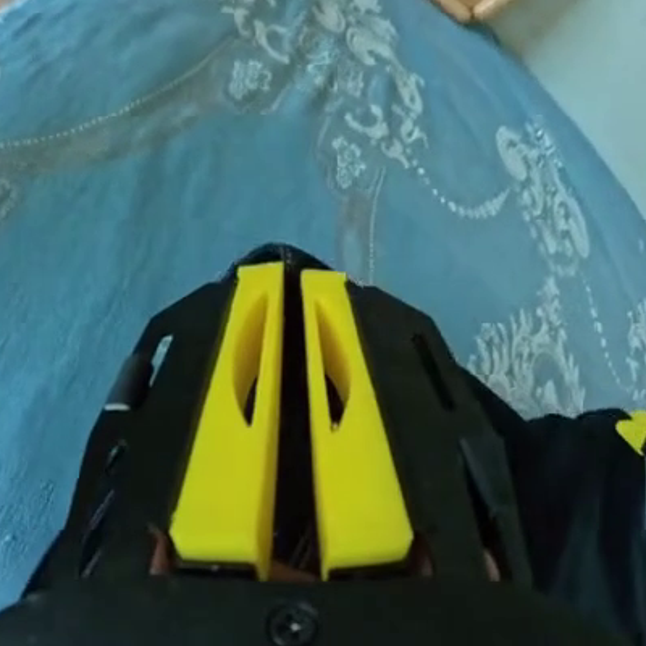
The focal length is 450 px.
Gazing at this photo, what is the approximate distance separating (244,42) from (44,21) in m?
0.247

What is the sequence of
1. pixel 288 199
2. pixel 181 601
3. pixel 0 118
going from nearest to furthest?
1. pixel 181 601
2. pixel 0 118
3. pixel 288 199

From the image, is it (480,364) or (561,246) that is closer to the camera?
(480,364)

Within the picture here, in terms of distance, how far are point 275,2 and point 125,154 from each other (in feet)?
1.243

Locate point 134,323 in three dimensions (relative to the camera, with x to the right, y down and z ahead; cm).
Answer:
(-14.9, 0.2, 34.0)

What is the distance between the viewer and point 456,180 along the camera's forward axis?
2.235 feet

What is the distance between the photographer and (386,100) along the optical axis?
63.4 cm

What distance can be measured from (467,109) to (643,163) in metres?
0.811

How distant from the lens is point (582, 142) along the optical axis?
1110mm

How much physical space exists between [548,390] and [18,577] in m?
0.718

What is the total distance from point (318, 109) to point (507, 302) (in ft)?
1.310

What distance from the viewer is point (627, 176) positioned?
1.209 meters

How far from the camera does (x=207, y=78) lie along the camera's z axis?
17.56 inches

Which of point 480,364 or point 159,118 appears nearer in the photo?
point 159,118

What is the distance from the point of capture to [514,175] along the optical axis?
0.803m

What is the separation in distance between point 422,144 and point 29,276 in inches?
22.48

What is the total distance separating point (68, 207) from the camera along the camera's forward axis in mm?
326

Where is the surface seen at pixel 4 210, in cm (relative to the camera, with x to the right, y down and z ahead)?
(-24.8, -8.4, 29.2)

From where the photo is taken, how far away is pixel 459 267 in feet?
2.040

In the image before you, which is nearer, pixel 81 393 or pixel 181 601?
pixel 181 601

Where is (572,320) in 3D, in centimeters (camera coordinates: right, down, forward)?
(46.8, 0.1, 78.3)

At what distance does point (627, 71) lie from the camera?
954 mm

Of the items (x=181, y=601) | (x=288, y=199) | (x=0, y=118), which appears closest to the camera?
(x=181, y=601)
